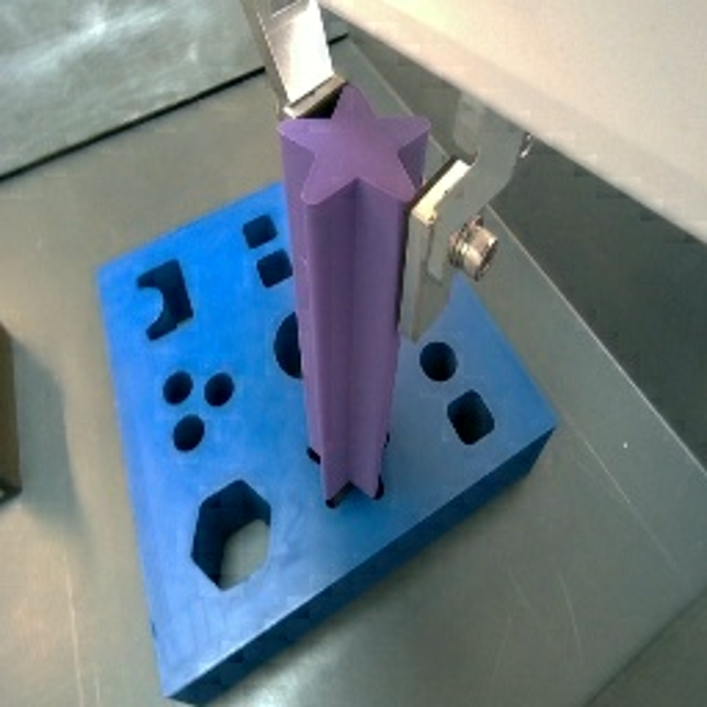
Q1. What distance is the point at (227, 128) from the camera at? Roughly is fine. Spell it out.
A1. forty-six centimetres

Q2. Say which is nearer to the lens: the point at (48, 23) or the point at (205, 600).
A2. the point at (205, 600)

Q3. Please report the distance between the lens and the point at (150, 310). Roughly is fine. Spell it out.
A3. twenty-nine centimetres

